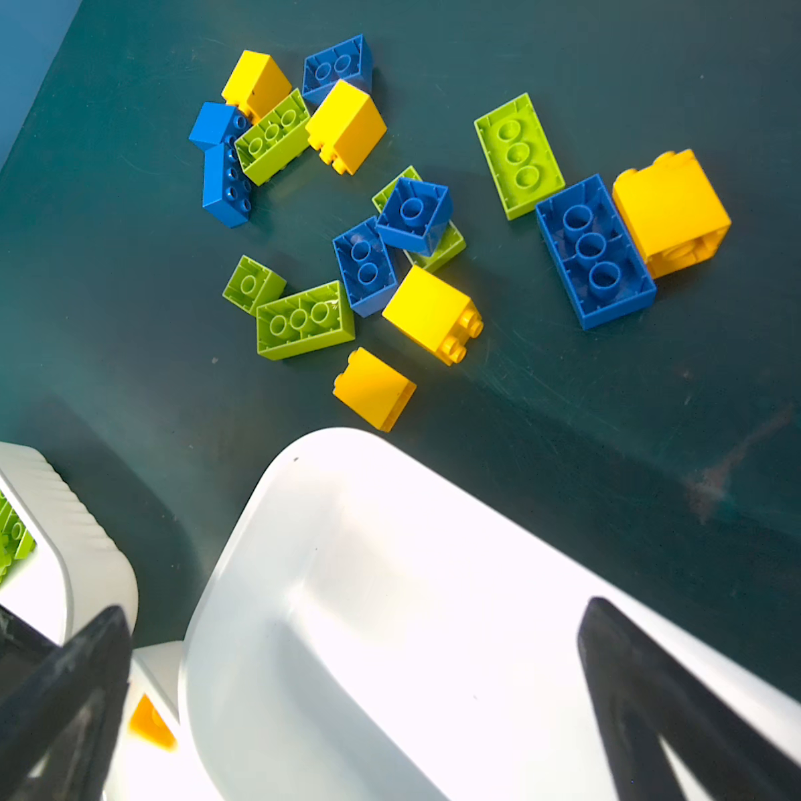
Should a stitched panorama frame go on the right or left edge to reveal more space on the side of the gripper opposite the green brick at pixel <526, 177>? left
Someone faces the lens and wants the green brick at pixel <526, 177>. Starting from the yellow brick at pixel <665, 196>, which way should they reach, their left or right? right
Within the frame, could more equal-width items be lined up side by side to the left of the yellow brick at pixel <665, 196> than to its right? yes
